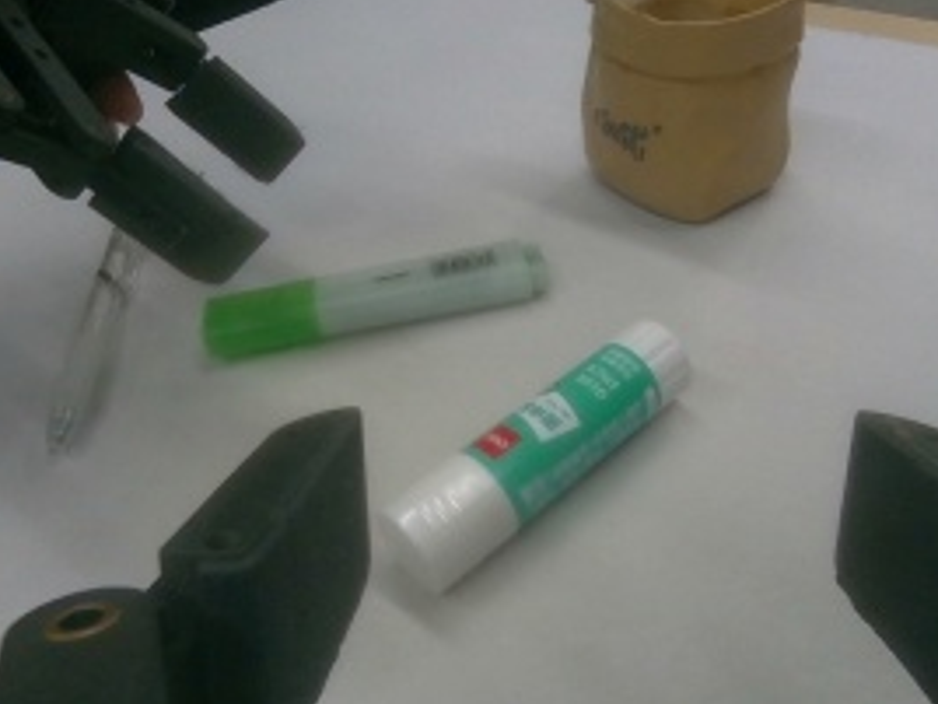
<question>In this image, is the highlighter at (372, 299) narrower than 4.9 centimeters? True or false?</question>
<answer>true</answer>
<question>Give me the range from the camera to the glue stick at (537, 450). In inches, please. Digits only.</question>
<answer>7.6</answer>
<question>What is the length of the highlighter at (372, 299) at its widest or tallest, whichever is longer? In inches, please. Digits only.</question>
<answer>4.8</answer>
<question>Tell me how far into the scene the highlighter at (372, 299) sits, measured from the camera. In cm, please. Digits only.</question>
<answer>26.8</answer>
